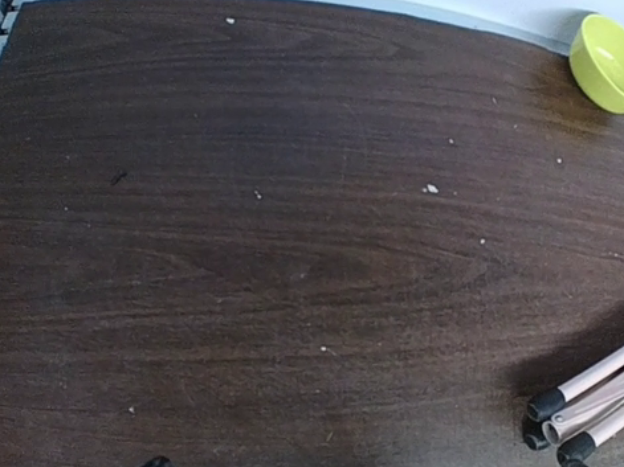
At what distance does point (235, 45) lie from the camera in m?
0.334

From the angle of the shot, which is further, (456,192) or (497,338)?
(456,192)

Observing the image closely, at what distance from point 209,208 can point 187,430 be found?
14.4 cm

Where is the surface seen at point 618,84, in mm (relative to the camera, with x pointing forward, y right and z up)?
(386, 326, 170)

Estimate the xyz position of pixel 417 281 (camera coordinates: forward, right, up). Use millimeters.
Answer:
(302, 73, -33)

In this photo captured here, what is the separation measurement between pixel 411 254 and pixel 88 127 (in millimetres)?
254

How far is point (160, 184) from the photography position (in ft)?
0.963

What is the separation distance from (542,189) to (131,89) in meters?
0.341

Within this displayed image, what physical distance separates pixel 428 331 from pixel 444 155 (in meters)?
0.137

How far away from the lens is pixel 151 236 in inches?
11.14

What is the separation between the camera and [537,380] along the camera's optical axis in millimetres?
294

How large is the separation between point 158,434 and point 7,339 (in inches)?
4.81

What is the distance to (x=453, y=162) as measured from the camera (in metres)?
0.334

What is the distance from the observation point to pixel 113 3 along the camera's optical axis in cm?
33.1

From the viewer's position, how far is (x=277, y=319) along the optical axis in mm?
281

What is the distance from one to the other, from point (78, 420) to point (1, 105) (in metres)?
0.245

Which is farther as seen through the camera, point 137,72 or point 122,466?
point 137,72

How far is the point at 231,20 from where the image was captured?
34.0 centimetres

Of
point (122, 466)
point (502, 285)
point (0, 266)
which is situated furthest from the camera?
point (502, 285)

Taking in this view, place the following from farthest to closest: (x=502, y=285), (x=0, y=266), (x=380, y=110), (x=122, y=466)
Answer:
(x=380, y=110), (x=502, y=285), (x=0, y=266), (x=122, y=466)

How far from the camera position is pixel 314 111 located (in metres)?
0.327

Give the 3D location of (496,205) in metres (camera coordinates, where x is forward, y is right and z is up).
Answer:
(0.329, 0.144, 0.023)
